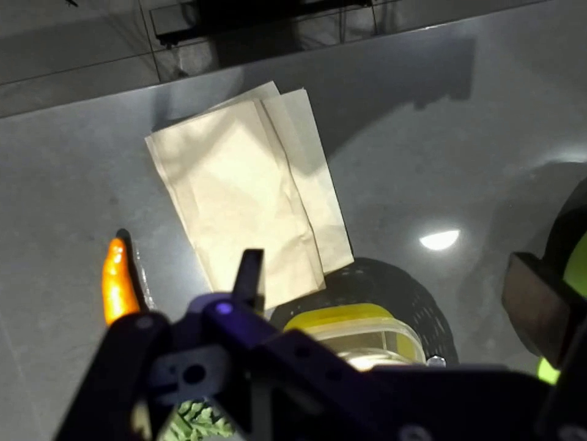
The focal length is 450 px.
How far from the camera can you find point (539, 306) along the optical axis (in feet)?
0.449

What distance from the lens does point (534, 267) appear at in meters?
0.141

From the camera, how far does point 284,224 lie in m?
0.366

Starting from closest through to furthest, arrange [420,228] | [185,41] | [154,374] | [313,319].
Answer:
[154,374]
[313,319]
[420,228]
[185,41]

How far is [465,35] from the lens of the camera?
35.2 centimetres

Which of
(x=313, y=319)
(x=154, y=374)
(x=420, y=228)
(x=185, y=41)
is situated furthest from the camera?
(x=185, y=41)

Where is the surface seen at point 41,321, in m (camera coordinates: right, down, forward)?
(-0.209, 0.083, 0.378)

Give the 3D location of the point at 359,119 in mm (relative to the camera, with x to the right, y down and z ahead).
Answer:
(53, -81, 360)

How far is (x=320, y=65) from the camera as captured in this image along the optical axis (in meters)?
0.351

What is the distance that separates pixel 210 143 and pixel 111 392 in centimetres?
28.5

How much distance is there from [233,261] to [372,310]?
12.0cm

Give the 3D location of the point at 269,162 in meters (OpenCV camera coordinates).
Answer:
(-0.019, -0.047, 0.358)

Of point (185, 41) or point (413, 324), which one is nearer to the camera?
point (413, 324)

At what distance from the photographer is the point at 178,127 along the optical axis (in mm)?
353

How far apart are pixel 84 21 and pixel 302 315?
3.556 feet

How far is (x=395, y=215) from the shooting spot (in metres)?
0.375

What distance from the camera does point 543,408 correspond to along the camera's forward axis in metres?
0.075

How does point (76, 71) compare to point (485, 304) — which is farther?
point (76, 71)

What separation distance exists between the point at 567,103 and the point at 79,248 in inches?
16.41

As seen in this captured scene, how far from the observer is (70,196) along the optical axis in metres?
0.360

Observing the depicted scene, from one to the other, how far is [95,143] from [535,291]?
0.325 metres

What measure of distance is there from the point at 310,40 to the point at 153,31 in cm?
39.4

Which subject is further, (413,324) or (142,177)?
(413,324)
